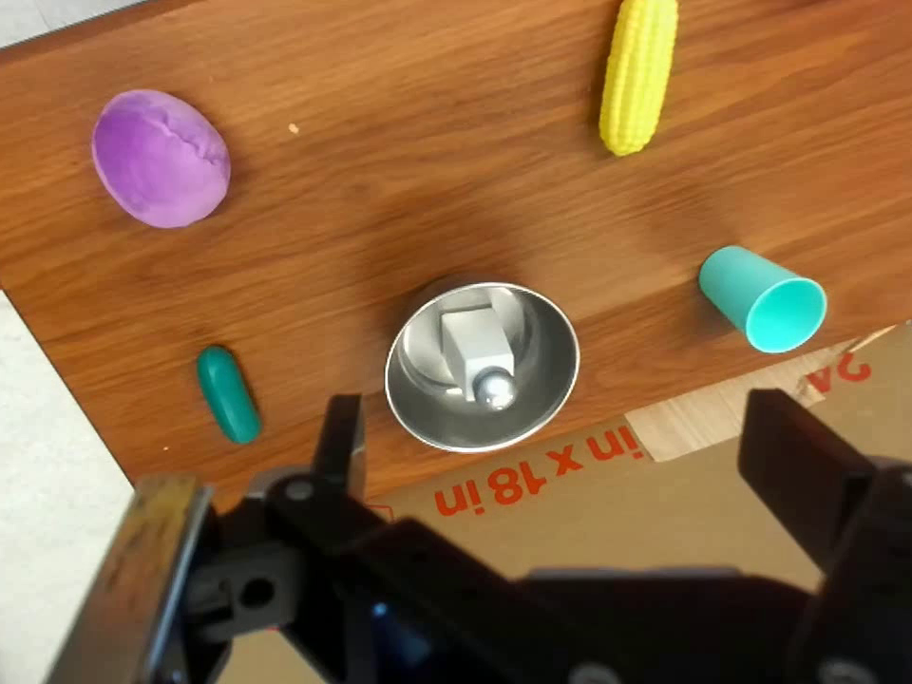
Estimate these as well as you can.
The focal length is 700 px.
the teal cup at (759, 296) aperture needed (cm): 4.6
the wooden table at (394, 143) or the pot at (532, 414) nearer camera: wooden table
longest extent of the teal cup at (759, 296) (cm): 7.8
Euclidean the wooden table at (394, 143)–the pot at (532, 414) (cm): 19.5
